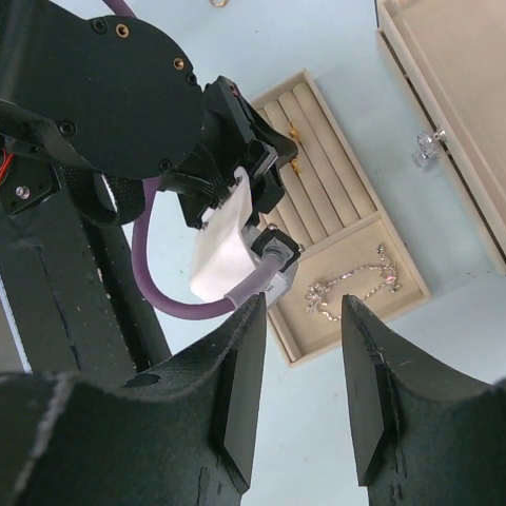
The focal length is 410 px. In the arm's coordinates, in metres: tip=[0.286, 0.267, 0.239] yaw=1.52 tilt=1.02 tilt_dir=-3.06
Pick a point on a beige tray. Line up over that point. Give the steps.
Beige tray: pixel (347, 247)
Going straight down, the gripper lands at: (360, 303)
Error right in the image ≈ -0.010 m
Error up in the image ≈ 0.050 m
Image right, in the arm's axes = (cos(yaw), sin(yaw)) = (cos(1.52), sin(1.52)) = (0.051, 0.999)
Image up, in the arm's axes = (-sin(yaw), cos(yaw)) = (-0.999, 0.051)
Move = error right × image right + error up × image up = -0.010 × (0.051, 0.999) + 0.050 × (-0.999, 0.051) = (-0.050, -0.007) m
New position = tip + move = (0.286, 0.267) + (-0.050, -0.007) = (0.236, 0.260) m
Length of the move = √((-0.050)² + (-0.007)²) = 0.050 m
Lined up to begin with (within 0.02 m)? 0.050 ≥ 0.02, so no
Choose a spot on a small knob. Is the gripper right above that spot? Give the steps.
Small knob: pixel (429, 141)
Going straight down, the gripper lands at: (360, 303)
Error right in the image ≈ 0.060 m
Error up in the image ≈ 0.118 m
Image right, in the arm's axes = (cos(yaw), sin(yaw)) = (cos(1.52), sin(1.52)) = (0.051, 0.999)
Image up, in the arm's axes = (-sin(yaw), cos(yaw)) = (-0.999, 0.051)
Move = error right × image right + error up × image up = 0.060 × (0.051, 0.999) + 0.118 × (-0.999, 0.051) = (-0.115, 0.066) m
New position = tip + move = (0.286, 0.267) + (-0.115, 0.066) = (0.171, 0.333) m
Length of the move = √((-0.115)² + 0.066²) = 0.133 m
Lined up (within 0.02 m)? 0.133 ≥ 0.02, so no
